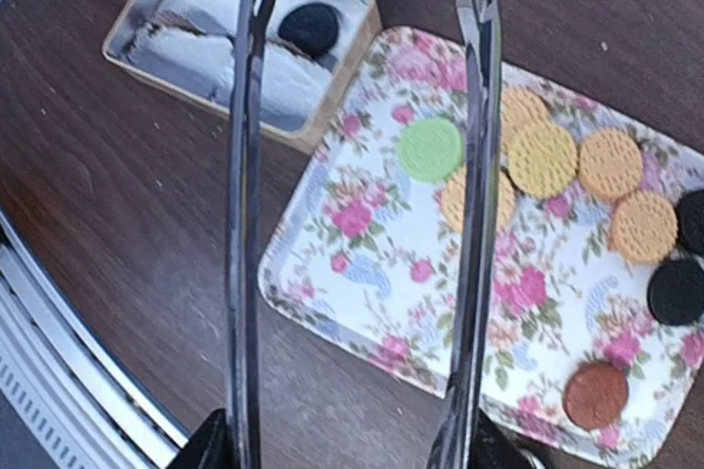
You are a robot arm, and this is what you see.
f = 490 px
Please identify whether the black cookie at (678, 286) or the light green cookie at (429, 149) is farther from the gripper's fingertips.
A: the light green cookie
B: the black cookie
B: the black cookie

In the wrist camera image, does the dark red cookie at (595, 398) need to be moved right or left to be at the light green cookie at (429, 149)?
A: right
B: left
B: left

quick one: in the image, would the black cookie at (678, 286) go down or up to get to the dark red cookie at (595, 398)?
A: down
B: up
A: down

Is your hand currently to the right of the flowery tray at (359, 261)?
A: Yes
B: No
B: No

